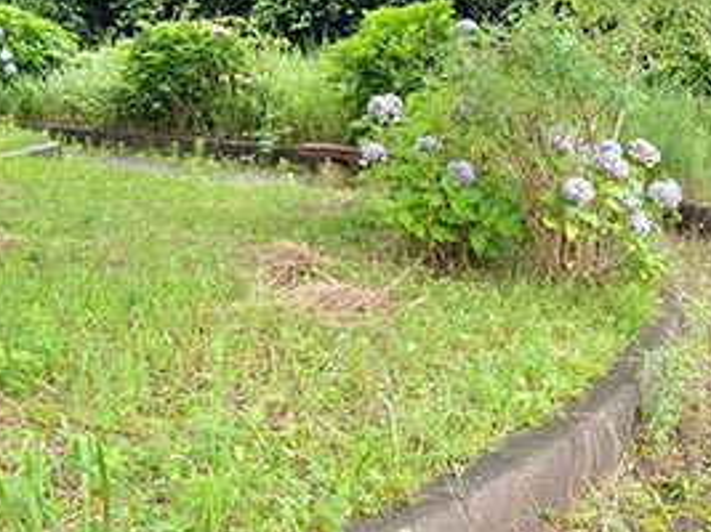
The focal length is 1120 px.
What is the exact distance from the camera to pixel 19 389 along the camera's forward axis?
9.72ft

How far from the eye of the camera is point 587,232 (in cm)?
454

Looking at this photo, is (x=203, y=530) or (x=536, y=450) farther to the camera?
(x=536, y=450)

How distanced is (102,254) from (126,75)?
6.72 meters

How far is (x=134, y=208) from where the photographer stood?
5.80 m

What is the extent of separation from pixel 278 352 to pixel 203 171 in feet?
17.2

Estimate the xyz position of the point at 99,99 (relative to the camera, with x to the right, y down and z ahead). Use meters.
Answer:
(-2.46, -1.59, 11.36)

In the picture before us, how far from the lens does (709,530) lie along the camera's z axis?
127 inches

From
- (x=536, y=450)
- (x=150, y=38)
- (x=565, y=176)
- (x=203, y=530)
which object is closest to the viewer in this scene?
(x=203, y=530)

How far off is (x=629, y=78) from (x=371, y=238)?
58.6 inches

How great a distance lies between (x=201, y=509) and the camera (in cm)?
237

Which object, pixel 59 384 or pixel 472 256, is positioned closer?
pixel 59 384

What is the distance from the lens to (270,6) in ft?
51.5

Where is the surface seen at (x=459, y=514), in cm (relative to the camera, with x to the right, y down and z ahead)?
(25, 60, 266)

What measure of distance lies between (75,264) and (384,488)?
217 cm

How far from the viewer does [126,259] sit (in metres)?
4.50

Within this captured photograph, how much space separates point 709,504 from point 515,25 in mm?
2377

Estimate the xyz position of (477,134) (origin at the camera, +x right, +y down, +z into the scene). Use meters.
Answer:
(0.50, -0.53, 4.62)

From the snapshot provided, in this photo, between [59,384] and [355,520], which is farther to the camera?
[59,384]

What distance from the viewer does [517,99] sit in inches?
178

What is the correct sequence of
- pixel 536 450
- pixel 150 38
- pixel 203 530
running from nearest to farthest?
pixel 203 530 < pixel 536 450 < pixel 150 38

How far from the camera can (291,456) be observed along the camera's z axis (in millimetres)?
2653

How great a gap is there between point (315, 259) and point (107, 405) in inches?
68.0
